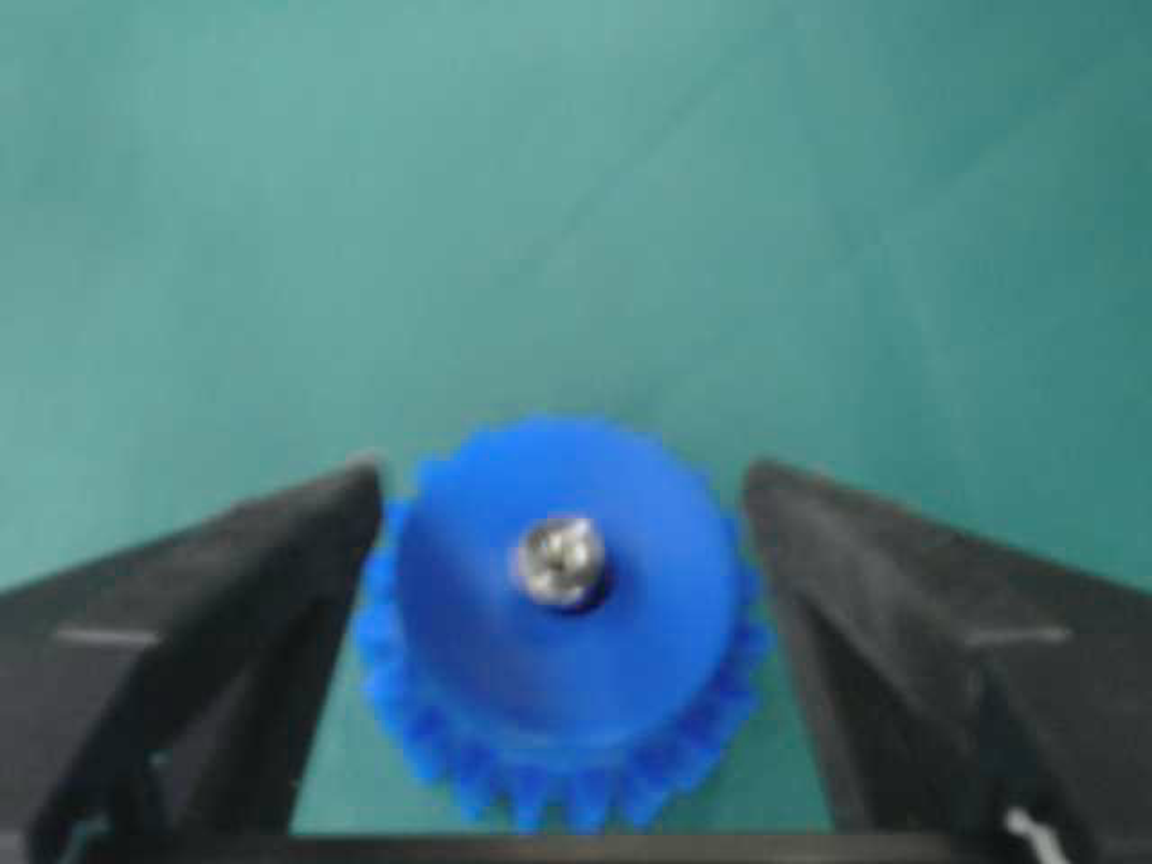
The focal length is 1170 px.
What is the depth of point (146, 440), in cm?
21.7
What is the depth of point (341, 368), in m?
0.226
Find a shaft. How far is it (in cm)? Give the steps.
Position in the image: (560, 560)
Opposite edges: (513, 564), (607, 564)
Span in the image = 607 - 513 = 94 px
Physical span ≈ 1.3 cm
Distance = focal length * physical span / span in the image = 1170 * 1.3 / 94 = 16.2 cm
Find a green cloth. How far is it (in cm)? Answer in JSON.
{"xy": [576, 180], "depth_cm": 24.8}
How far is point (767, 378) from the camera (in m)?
0.231
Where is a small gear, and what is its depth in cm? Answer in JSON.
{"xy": [562, 614], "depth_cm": 16.4}
